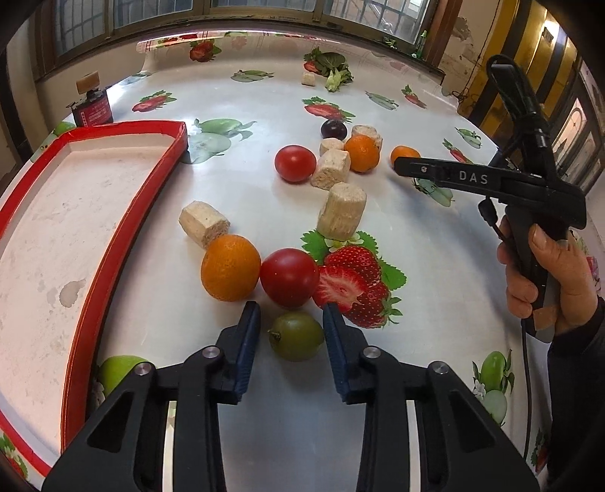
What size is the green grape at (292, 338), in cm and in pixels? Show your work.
True size ~ 2.5 cm
Edges: (274, 351), (317, 321)
Size in the image = sqrt((317 - 274)**2 + (351 - 321)**2) = 52 px
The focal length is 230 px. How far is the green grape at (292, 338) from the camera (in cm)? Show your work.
Depth = focal length * true size / size in the image = 230 * 2.5 / 52 = 11.1 cm
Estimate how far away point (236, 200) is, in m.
0.172
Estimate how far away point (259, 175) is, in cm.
19.0
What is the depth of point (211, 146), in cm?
20.7
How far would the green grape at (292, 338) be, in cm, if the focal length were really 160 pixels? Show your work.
Depth = focal length * true size / size in the image = 160 * 2.5 / 52 = 7.7 cm
